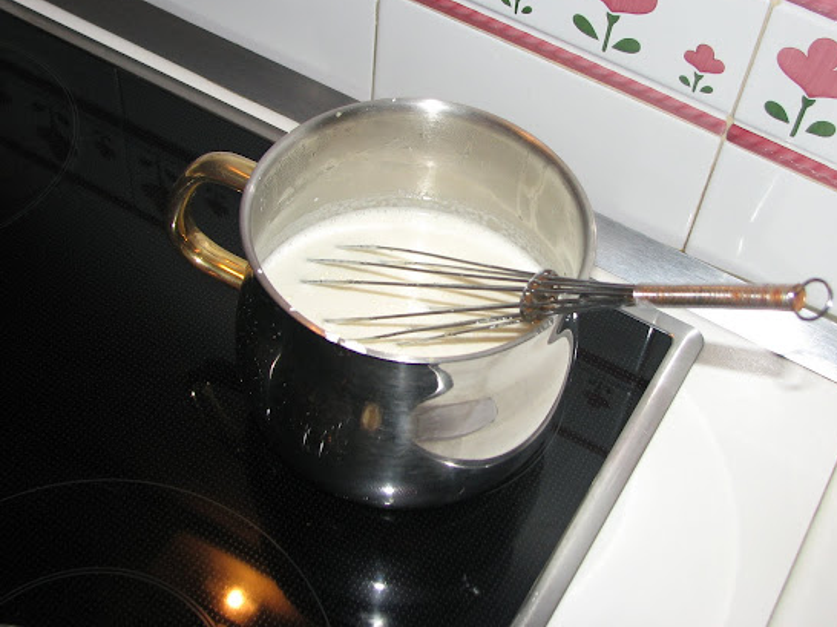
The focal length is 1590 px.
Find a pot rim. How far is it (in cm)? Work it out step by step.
Pixel: (429, 108)
Endpoints: (239, 212), (595, 224)
Size in the image = √((595 - 239)² + (224 - 212)²) = 356 px
Physical size ≈ 15.0 cm
Distance from the camera = focal length × physical size / size in the image = 1590 × 15.0 / 356 = 67.0 cm
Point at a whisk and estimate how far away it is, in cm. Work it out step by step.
Pixel: (543, 295)
Endpoints: (304, 281), (828, 299)
Size in the image = √((828 - 304)² + (299 - 281)²) = 524 px
Physical size ≈ 21.3 cm
Distance from the camera = focal length × physical size / size in the image = 1590 × 21.3 / 524 = 64.6 cm
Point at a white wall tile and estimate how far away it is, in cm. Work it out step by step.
Pixel: (552, 111)
Endpoints: (380, 22), (699, 193)
Size in the image = √((699 - 380)² + (193 - 22)²) = 362 px
Physical size ≈ 17.6 cm
Distance from the camera = focal length × physical size / size in the image = 1590 × 17.6 / 362 = 77.3 cm
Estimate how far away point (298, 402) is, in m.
0.63
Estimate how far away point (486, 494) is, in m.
0.69
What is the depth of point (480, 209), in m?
0.74
